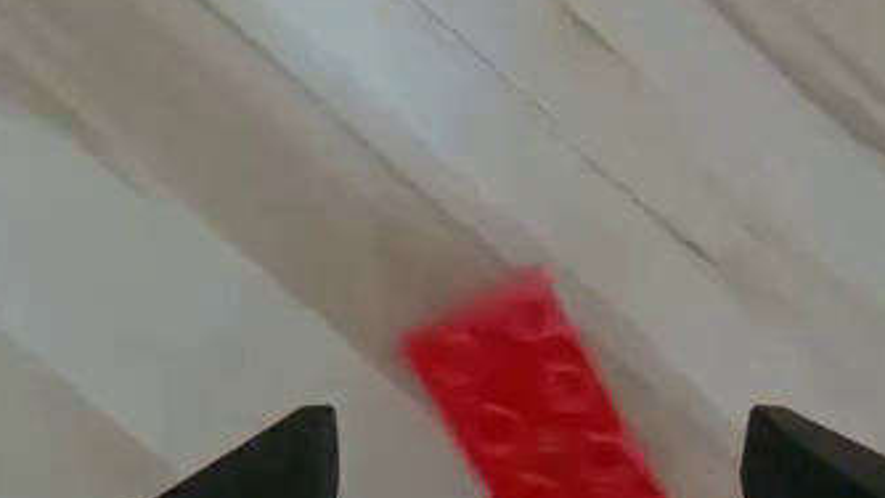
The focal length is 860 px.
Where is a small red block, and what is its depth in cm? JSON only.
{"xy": [541, 472], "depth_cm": 16.9}
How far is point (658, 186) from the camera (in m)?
0.19
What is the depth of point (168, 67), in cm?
17.6
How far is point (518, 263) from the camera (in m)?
0.19
